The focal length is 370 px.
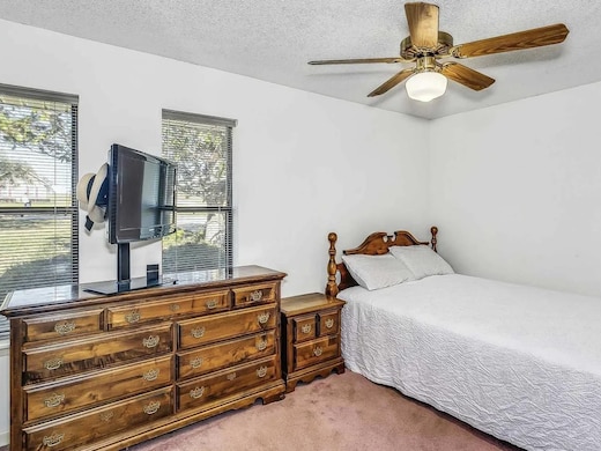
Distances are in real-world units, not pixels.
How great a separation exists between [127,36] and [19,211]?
1.25 metres

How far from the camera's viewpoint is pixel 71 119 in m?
2.44

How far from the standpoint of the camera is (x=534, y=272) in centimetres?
343

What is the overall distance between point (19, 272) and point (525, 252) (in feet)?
13.4

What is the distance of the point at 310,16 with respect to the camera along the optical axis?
2043 millimetres

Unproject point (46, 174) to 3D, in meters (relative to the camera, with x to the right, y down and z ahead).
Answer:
(-1.57, -0.32, 2.38)

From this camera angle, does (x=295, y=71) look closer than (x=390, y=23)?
No

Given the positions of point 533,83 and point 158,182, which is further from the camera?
point 533,83

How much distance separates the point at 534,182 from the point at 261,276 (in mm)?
2769

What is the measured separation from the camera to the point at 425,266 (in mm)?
3668

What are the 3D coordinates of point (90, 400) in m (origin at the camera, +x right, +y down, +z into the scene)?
(-1.09, 0.92, 1.99)

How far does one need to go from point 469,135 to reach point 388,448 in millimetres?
3192

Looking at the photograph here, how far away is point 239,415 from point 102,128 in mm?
2073

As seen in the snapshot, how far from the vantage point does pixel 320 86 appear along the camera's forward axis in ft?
10.5

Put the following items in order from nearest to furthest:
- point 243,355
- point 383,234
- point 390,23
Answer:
1. point 390,23
2. point 243,355
3. point 383,234

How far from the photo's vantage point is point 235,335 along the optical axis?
2449mm

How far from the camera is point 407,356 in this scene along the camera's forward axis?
8.48 feet

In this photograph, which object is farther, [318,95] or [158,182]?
[318,95]

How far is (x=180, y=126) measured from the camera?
284 cm

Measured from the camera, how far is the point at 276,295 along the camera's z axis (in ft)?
8.62

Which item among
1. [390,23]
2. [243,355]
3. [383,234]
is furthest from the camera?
[383,234]

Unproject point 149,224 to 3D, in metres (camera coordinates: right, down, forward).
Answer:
(-0.94, 0.00, 2.37)

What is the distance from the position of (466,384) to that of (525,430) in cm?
37
